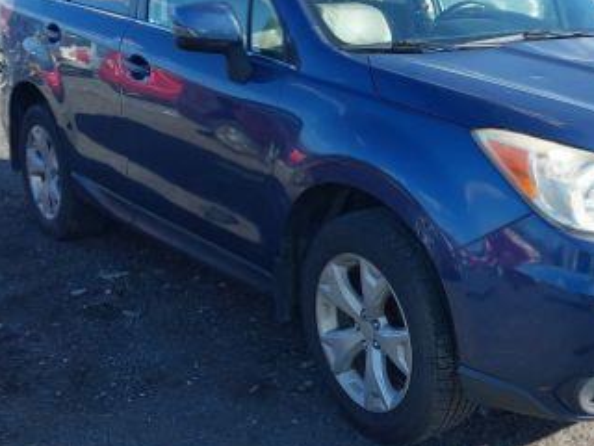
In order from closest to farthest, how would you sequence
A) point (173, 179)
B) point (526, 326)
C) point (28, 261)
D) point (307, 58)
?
1. point (526, 326)
2. point (307, 58)
3. point (173, 179)
4. point (28, 261)

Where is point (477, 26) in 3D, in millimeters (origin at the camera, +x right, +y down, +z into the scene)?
(729, -792, 4111)

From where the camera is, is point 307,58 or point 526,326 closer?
point 526,326

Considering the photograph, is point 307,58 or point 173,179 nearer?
point 307,58

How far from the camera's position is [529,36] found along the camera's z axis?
4.11 meters

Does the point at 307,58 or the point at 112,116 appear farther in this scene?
the point at 112,116

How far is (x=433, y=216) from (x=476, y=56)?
2.79 ft

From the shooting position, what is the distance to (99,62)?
5106 millimetres

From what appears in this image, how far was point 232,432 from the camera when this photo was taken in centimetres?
384

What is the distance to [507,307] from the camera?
2958mm

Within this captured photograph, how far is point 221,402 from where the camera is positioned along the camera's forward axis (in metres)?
4.08

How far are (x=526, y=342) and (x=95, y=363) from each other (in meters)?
2.18

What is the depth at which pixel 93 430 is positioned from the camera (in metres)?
3.92

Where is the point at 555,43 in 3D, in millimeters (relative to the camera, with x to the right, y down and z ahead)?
(1027, -713, 4017)

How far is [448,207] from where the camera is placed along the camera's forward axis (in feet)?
10.1

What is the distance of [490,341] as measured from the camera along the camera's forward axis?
9.94 feet

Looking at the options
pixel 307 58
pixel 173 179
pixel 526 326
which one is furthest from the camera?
pixel 173 179

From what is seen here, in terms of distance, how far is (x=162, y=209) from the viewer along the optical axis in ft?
15.7

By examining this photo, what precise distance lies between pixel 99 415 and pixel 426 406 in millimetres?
1371

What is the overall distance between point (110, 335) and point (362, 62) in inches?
77.0

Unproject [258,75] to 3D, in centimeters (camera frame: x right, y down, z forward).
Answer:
(-14, -56, 395)

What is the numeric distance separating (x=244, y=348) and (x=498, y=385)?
172 cm

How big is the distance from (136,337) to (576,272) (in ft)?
8.15
